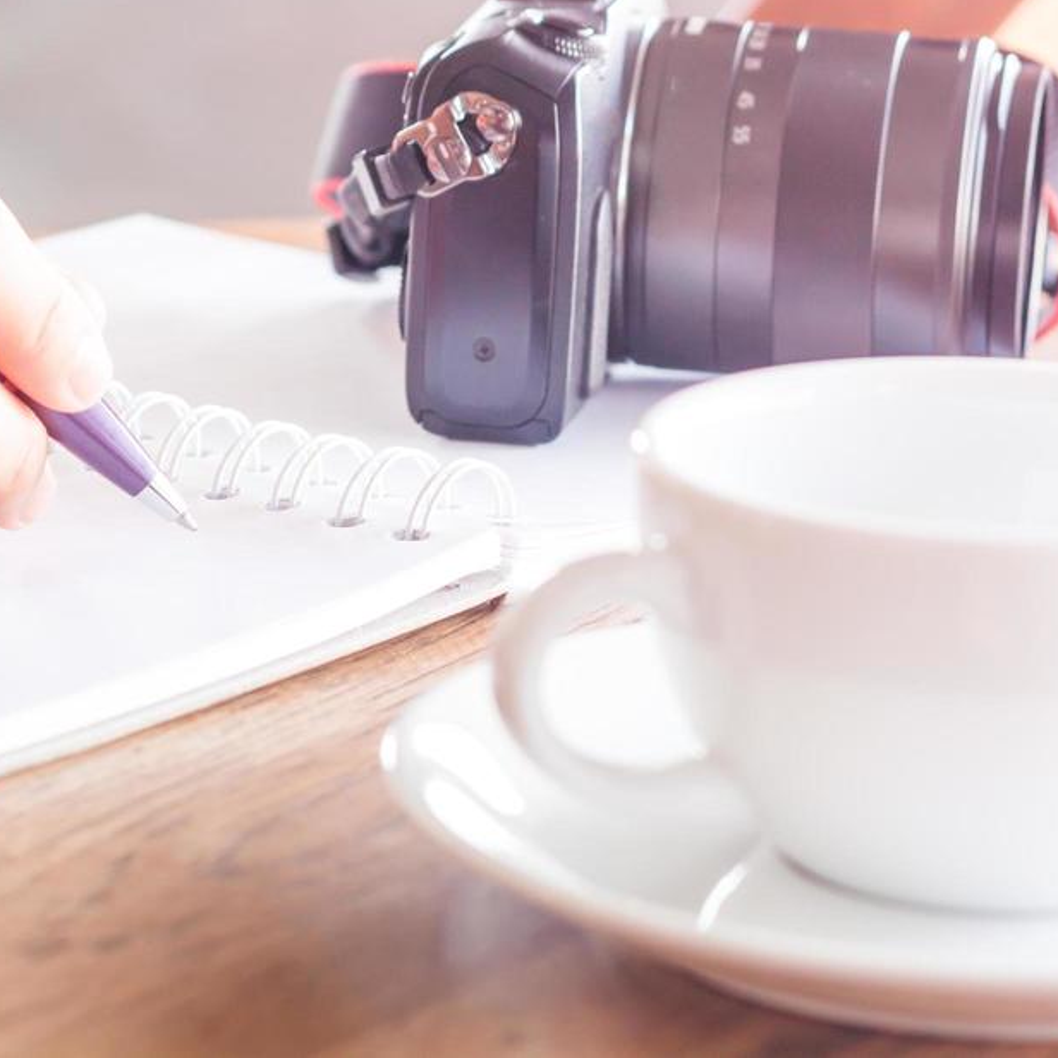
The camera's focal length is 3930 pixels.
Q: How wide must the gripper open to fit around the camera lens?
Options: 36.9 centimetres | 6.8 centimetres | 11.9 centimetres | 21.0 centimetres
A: 6.8 centimetres
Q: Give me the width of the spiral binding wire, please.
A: 1.2 centimetres.
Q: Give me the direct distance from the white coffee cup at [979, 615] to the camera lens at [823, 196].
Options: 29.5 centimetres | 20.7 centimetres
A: 20.7 centimetres
